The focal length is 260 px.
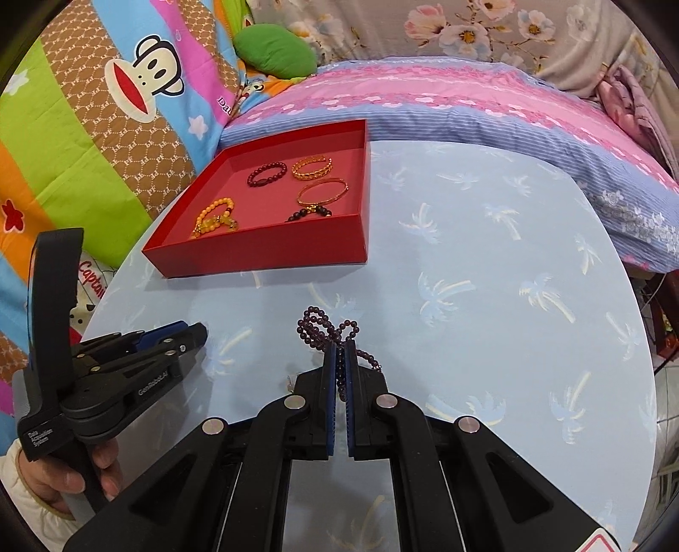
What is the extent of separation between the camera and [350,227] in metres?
0.187

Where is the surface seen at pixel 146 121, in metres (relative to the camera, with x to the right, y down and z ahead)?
(-0.359, -0.303, 0.313)

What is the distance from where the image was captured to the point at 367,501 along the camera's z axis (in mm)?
114

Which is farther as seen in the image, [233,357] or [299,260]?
[299,260]

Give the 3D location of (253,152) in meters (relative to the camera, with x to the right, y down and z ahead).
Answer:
(-0.142, -0.216, 0.372)

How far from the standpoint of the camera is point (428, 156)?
0.314 metres

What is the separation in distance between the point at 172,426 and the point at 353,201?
0.280 meters

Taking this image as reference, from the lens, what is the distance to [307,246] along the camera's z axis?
0.681 ft

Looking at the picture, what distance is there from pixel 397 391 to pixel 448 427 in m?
0.087

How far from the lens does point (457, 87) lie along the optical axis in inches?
18.39

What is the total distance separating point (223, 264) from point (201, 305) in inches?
1.78

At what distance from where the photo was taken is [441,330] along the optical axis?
0.558ft

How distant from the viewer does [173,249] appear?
21.9 cm

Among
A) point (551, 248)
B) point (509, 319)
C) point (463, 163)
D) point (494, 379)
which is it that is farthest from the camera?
point (463, 163)

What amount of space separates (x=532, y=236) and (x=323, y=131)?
1.017 ft

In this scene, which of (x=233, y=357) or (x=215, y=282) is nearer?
(x=233, y=357)

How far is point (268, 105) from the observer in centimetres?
55.7

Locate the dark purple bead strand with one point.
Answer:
(324,329)
